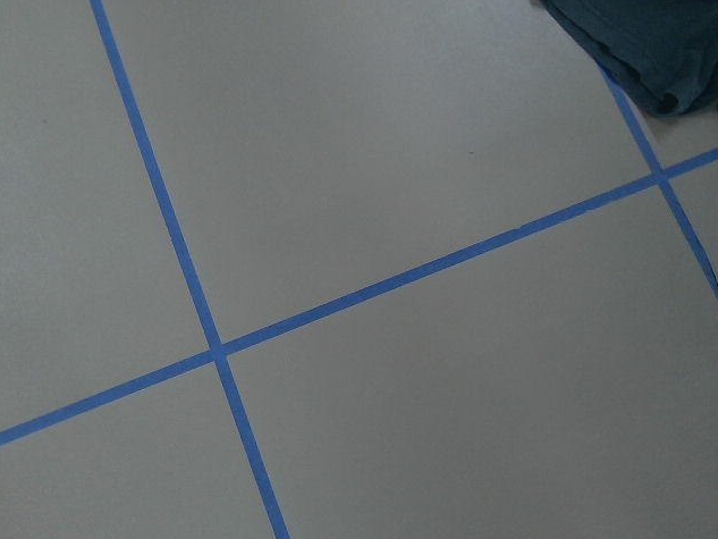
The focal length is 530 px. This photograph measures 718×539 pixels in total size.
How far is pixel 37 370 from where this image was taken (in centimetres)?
42.2

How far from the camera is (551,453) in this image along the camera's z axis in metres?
0.42

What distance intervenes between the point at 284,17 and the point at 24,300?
32.9 centimetres

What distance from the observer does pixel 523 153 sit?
457 mm

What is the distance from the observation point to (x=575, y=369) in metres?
0.43

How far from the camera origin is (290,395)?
42.1cm

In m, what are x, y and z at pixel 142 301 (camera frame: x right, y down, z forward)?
(-0.178, 0.026, 0.432)

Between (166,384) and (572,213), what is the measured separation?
0.36 meters

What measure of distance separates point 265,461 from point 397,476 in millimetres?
104

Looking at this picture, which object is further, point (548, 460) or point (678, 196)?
point (678, 196)

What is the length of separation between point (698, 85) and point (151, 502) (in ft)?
1.87

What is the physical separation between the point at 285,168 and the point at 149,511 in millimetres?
295

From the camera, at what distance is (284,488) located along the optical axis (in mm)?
409

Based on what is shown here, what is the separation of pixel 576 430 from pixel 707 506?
11.6 cm

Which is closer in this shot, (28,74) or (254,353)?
(254,353)

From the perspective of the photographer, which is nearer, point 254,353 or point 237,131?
point 254,353

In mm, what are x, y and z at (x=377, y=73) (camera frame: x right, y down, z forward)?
(16, -174, 468)

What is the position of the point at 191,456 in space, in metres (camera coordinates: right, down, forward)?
(-0.132, 0.147, 0.412)

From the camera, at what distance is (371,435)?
1.367ft

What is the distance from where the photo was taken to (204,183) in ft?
1.47

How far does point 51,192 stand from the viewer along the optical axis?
44.7 cm
